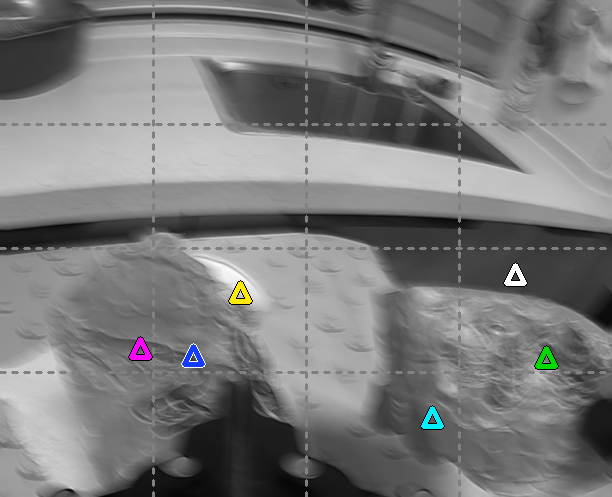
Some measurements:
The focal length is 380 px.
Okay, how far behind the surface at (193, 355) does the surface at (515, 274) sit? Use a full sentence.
From the camera, the surface at (515, 274) is more distant than the surface at (193, 355) by 58.1 cm.

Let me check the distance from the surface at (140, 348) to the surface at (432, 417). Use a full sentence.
A straight line from the surface at (140, 348) to the surface at (432, 417) would be 11.7 cm long.

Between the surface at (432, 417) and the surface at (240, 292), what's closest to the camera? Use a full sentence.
Out of the surface at (432, 417) and the surface at (240, 292), closest to the camera is the surface at (432, 417).

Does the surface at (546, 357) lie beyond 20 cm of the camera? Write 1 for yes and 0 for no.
0

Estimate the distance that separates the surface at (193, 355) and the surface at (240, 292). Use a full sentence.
Taking depth into account, the surface at (193, 355) and the surface at (240, 292) are 16.3 cm apart.

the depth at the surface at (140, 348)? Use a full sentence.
Relative to the camera, the surface at (140, 348) sits at a depth of 13.2 cm.

